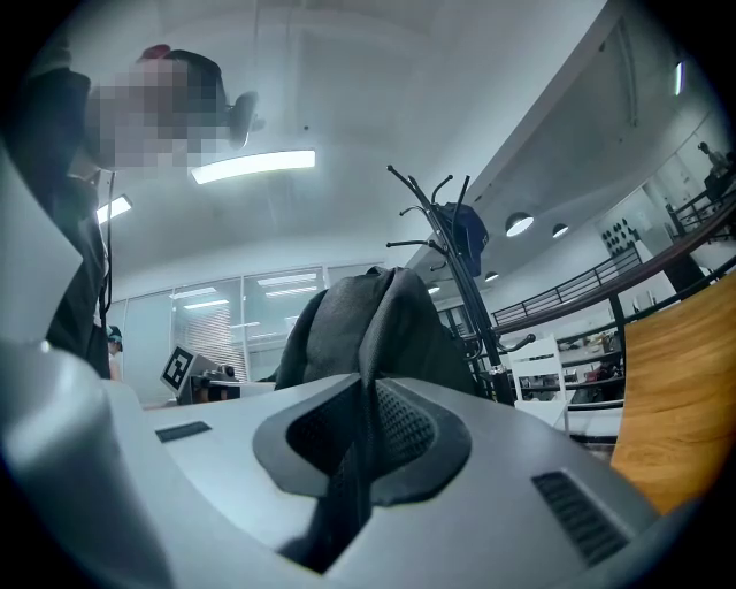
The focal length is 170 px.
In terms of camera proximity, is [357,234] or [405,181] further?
[357,234]

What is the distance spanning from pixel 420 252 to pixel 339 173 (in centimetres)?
151.4

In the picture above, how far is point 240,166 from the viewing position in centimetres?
114.1

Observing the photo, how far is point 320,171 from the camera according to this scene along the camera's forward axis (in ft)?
6.466

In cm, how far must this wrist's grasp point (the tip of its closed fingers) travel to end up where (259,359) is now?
219.2

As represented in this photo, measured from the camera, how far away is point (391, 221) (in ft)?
8.550

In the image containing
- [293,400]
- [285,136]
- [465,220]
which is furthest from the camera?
[285,136]

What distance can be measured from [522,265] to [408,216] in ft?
16.607

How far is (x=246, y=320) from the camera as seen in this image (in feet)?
5.920

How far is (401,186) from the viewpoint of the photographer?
84.90 inches

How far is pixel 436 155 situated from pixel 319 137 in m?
1.387

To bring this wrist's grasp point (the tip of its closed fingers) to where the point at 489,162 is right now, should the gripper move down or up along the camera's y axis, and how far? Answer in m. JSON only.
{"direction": "up", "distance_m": 1.012}

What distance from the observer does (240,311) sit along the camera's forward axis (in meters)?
1.804

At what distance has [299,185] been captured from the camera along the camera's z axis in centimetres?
198.3

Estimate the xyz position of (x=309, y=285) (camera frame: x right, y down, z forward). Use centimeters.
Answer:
(-77.8, -4.0, 219.3)

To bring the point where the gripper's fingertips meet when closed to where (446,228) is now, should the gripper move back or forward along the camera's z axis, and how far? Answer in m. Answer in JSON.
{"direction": "forward", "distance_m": 0.386}

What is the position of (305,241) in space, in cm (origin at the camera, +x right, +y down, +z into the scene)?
(-89.7, -66.9, 229.7)

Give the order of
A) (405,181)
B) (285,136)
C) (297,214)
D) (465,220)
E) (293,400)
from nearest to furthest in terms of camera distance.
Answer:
(293,400) → (465,220) → (405,181) → (285,136) → (297,214)

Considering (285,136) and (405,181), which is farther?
(285,136)

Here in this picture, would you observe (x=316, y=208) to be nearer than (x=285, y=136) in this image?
No

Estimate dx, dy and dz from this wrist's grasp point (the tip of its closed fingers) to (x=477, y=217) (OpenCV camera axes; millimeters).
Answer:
(329, -265, 344)

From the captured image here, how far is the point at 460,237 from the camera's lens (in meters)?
0.462

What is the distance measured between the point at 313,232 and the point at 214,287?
1523mm

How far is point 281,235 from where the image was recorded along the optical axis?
2.223 m

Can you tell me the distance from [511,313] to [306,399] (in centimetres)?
740.0

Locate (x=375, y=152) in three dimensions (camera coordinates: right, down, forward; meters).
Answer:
(0.076, -1.832, 1.985)

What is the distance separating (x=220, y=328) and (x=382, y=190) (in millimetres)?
2908
